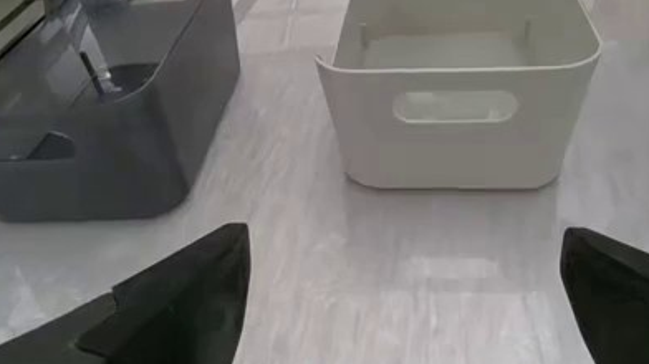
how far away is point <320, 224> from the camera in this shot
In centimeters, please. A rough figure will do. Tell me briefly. 29 cm or so.
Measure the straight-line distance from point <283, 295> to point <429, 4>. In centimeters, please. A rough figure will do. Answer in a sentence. It's about 26 cm.
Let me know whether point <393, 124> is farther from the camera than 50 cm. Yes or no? no
